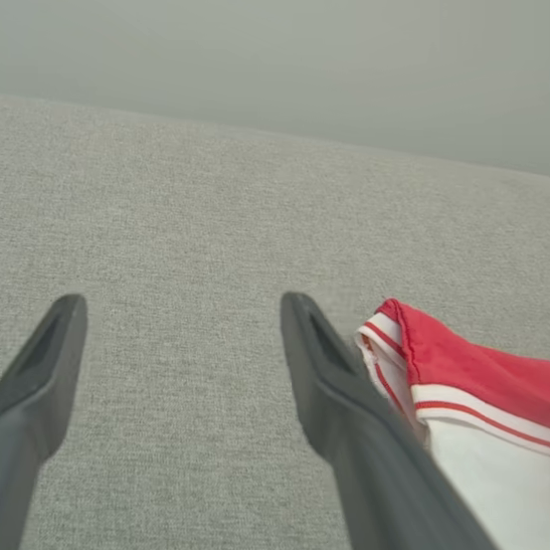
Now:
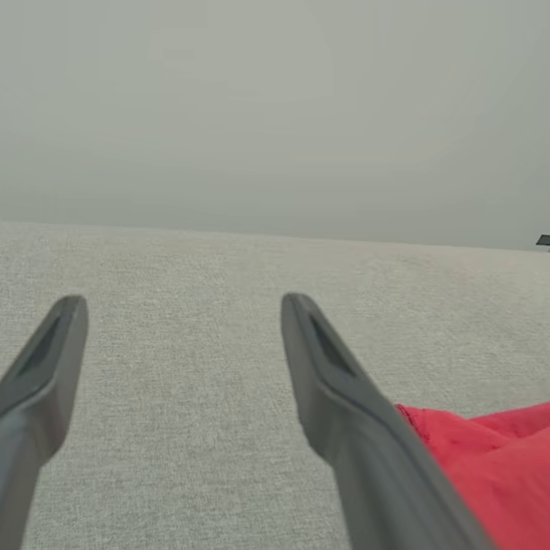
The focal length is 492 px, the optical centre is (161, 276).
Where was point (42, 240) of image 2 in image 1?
[166, 127]
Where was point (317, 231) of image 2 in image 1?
[409, 152]
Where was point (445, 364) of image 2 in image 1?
[533, 270]
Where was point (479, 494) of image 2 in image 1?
out of view
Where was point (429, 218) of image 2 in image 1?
[528, 150]
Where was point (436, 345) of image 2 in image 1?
[527, 254]
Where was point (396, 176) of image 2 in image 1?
[502, 102]
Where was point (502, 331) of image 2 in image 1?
out of view
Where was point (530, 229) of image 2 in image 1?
out of view
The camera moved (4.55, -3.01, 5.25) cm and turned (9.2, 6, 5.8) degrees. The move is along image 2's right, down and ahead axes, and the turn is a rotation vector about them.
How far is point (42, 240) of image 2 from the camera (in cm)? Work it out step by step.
Match in image 1: (166, 127)
Lens distortion: small
Corrected for the turn = (166, 127) rotated by (-9.2, -6, -5.8) degrees = (104, 212)
Disparity in x = 104 − 42 = 62 px
Pixels from centre = 104 − 161 = -57 px
Depth = (focal length × move right − pixels from centre × move ahead) / disparity = (492 × 4.55 − (-57) × 5.25) / 62 = (2238.6 − (-299.25)) / 62 = 2537.85 / 62 = 40.9 cm
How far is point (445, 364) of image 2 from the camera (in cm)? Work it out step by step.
Match in image 1: (533, 270)
Lens distortion: too large to triangulate
Depth by eye ≈ 32.7 cm
